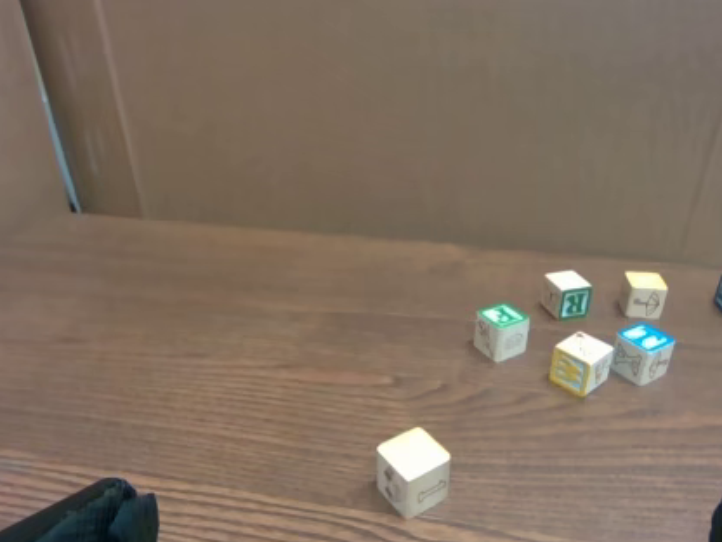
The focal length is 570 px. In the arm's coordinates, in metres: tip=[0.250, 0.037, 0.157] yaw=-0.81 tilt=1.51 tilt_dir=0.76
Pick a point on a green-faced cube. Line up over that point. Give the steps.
Green-faced cube: at (500, 339)
Spot straight below the gripper: below the picture
Offset right in the picture: about 0.071 m
Offset up in the picture: about 0.288 m
Picture right, in the arm's axes = (cos(yaw), sin(yaw)) = (cos(-0.81), sin(-0.81)) = (0.689, -0.724)
Picture up, in the arm's axes = (-sin(yaw), cos(yaw)) = (0.724, 0.689)
Move = offset right * picture right + offset up * picture up = 0.071 * (0.689, -0.724) + 0.288 * (0.724, 0.689) = (0.257, 0.147) m
Goal = tip + move = (0.250, 0.037) + (0.257, 0.147) = (0.507, 0.184) m
Distance to move = sqrt(0.257^2 + 0.147^2) = 0.296 m
Lined up already (within 0.02 m)? 0.296 >= 0.02, so no
